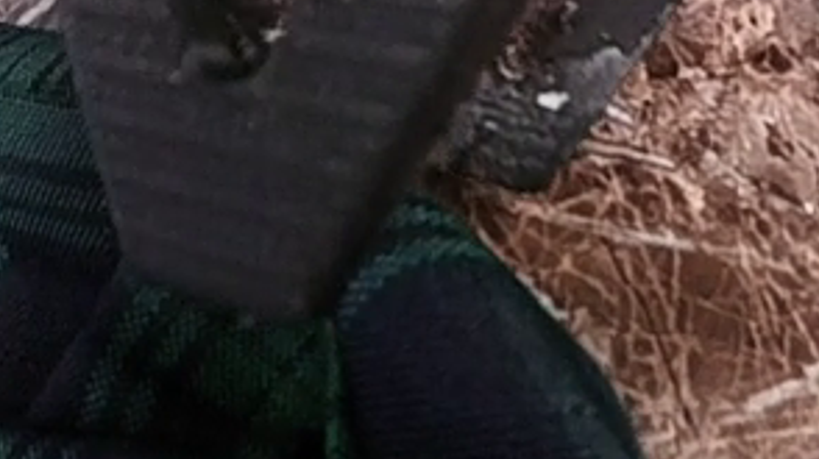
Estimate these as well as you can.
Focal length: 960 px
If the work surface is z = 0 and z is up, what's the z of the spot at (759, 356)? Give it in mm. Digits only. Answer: 0
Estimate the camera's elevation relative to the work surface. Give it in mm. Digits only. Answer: 137
